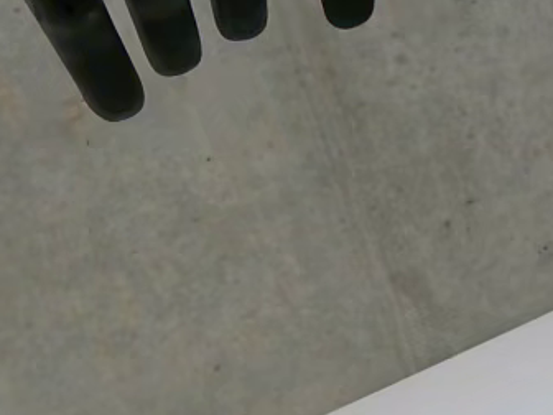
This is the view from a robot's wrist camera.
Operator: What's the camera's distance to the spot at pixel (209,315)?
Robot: 71.9cm
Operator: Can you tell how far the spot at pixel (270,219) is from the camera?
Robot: 72.7cm
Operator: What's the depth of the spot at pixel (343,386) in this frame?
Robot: 74.0cm
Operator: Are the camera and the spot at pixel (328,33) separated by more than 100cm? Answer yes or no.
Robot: No
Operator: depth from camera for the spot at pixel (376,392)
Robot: 73.8cm
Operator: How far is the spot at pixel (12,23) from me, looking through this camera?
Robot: 68.9cm
